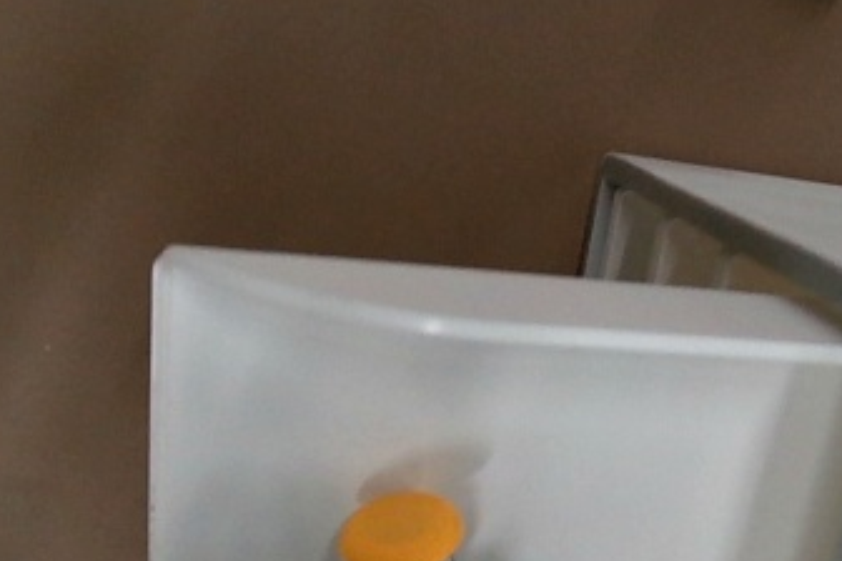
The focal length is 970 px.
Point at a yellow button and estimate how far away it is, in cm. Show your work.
Position in the image: (407, 534)
Opposite edges: (339, 535), (462, 535)
Size in the image = 462 - 339 = 123 px
True size ~ 3.7 cm
Depth = focal length * true size / size in the image = 970 * 3.7 / 123 = 29.2 cm
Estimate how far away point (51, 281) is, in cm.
48.2
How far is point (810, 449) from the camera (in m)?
0.32
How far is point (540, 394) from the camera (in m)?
0.30
